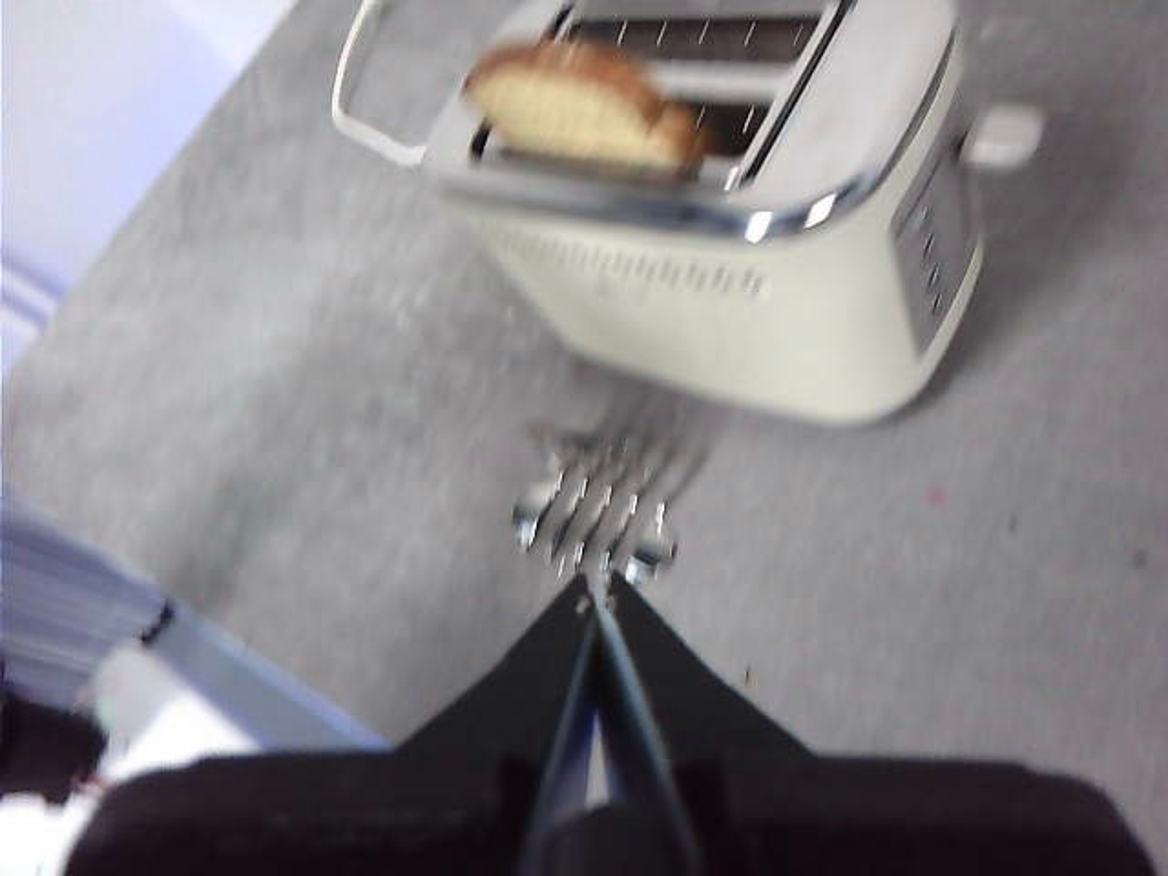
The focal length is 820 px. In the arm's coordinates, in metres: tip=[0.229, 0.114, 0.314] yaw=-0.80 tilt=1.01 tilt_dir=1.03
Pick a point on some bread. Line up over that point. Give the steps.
Bread: at (581, 101)
Where the gripper would land: (850, 873)
Offset right in the picture: about -0.043 m
Offset up in the picture: about 0.263 m
Picture right, in the arm's axes = (cos(yaw), sin(yaw)) = (cos(-0.80), sin(-0.80)) = (0.697, -0.717)
Picture up, in the arm's axes = (-sin(yaw), cos(yaw)) = (0.717, 0.697)
Move = offset right * picture right + offset up * picture up = -0.043 * (0.697, -0.717) + 0.263 * (0.717, 0.697) = (0.159, 0.214) m
Target = tip + move = (0.229, 0.114) + (0.159, 0.214) = (0.388, 0.328) m
Length of the move = sqrt(0.159^2 + 0.214^2) = 0.267 m
Already lined up (within 0.02 m)? 0.267 >= 0.02, so no
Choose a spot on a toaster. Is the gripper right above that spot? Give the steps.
Toaster: at (796, 278)
Where the gripper would land: (850, 873)
Offset right in the picture: about 0.028 m (measured in the arm's xy plane; from this camera angle, the point appears left of the landing spot)
Offset up in the picture: about 0.199 m
Picture right, in the arm's axes = (cos(yaw), sin(yaw)) = (cos(-0.80), sin(-0.80)) = (0.697, -0.717)
Picture up, in the arm's axes = (-sin(yaw), cos(yaw)) = (0.717, 0.697)
Move = offset right * picture right + offset up * picture up = 0.028 * (0.697, -0.717) + 0.199 * (0.717, 0.697) = (0.162, 0.119) m
Target = tip + move = (0.229, 0.114) + (0.162, 0.119) = (0.391, 0.233) m
Length of the move = sqrt(0.162^2 + 0.119^2) = 0.201 m
Lined up (within 0.02 m)? 0.201 >= 0.02, so no
